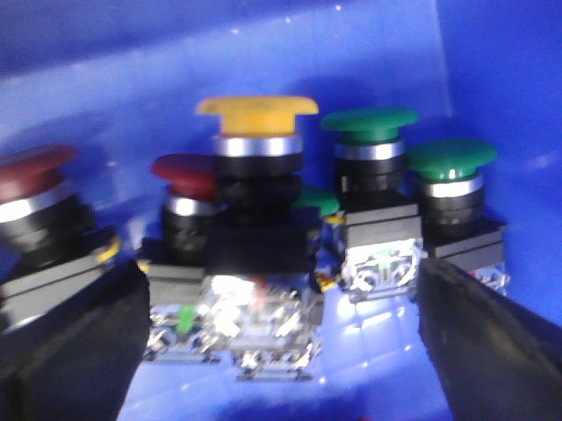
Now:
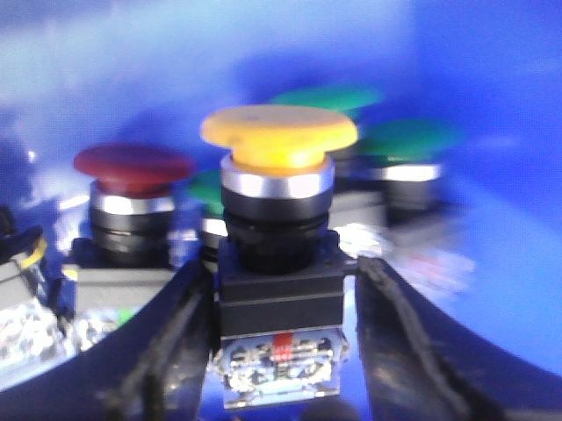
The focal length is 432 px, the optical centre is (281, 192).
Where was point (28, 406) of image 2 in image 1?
on the gripper
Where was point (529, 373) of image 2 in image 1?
on the gripper
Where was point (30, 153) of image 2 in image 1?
[109, 161]
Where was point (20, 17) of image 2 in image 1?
[110, 41]
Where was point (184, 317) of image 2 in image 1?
on the gripper
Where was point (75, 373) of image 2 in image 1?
on the gripper
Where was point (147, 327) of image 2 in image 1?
on the gripper
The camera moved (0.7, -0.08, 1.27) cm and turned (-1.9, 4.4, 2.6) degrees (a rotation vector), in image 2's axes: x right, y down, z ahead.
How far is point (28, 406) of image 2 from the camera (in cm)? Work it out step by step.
Same point in image 1: it moves with the camera, so can't triangulate
Estimated depth ~ 5.3 cm
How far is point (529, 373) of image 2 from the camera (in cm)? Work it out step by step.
Same point in image 1: it moves with the camera, so can't triangulate
Estimated depth ~ 6.3 cm
